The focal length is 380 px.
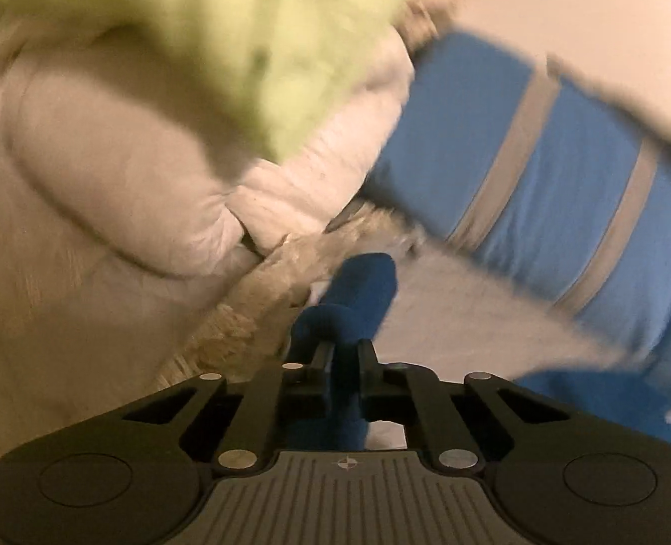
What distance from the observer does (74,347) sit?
225 mm

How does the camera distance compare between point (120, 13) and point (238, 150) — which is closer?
point (120, 13)

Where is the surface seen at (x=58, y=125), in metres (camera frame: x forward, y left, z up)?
(0.220, 0.223, 0.116)

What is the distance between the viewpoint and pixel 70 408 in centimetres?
19.3

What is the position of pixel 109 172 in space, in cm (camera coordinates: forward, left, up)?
(22.6, 16.3, 7.1)

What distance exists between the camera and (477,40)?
44.4cm

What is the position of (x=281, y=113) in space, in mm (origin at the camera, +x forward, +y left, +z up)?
(192, 30, 88)

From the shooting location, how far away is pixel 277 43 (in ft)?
0.546

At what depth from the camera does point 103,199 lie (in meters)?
0.239

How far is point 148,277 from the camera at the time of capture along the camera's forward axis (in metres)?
0.301

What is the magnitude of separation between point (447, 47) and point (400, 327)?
0.396m

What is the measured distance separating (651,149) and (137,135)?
644mm

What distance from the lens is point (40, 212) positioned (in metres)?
0.274

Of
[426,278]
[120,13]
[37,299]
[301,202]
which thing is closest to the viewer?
[120,13]

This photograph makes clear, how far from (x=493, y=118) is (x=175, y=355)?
446mm

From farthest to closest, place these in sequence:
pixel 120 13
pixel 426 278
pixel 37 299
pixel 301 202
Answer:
pixel 426 278 → pixel 301 202 → pixel 37 299 → pixel 120 13

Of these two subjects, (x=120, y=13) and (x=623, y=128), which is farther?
(x=623, y=128)

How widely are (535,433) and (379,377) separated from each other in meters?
0.050

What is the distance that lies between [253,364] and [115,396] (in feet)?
0.341

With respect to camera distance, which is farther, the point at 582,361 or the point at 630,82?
the point at 630,82

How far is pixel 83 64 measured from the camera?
207 millimetres

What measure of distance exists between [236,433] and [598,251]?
512mm

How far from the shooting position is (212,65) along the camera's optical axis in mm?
161
